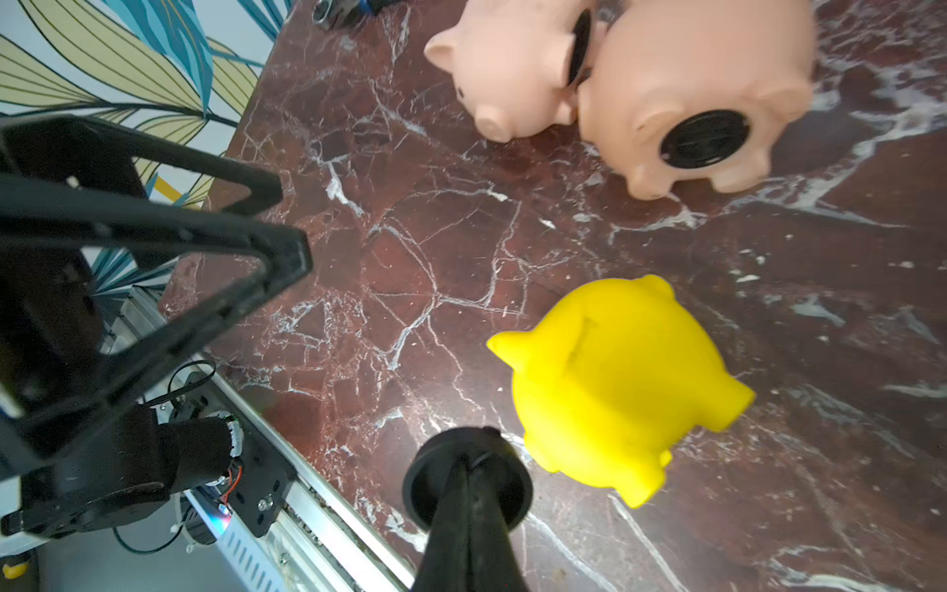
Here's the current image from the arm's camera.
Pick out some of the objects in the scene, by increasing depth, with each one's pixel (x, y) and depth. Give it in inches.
yellow piggy bank: [618, 372]; 6.4 in
pink piggy bank: [675, 90]; 6.8 in
pink piggy bank: [515, 66]; 8.9 in

